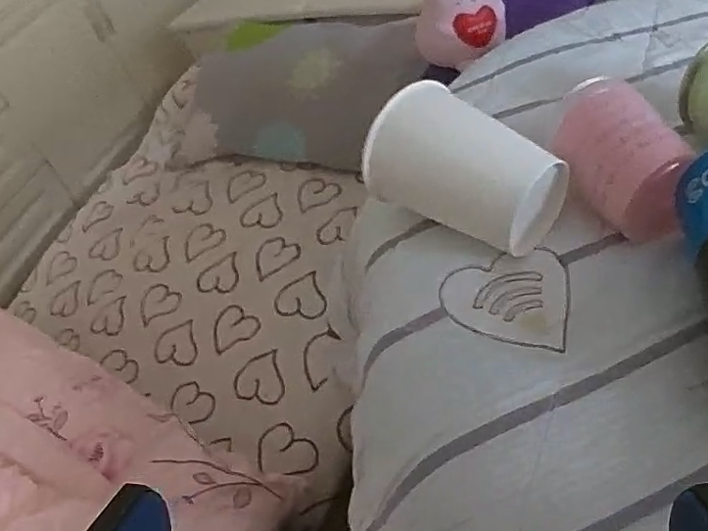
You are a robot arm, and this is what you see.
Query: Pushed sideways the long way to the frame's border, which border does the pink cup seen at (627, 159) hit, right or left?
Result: left
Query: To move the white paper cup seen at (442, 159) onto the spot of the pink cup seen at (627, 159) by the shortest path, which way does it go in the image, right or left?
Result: right
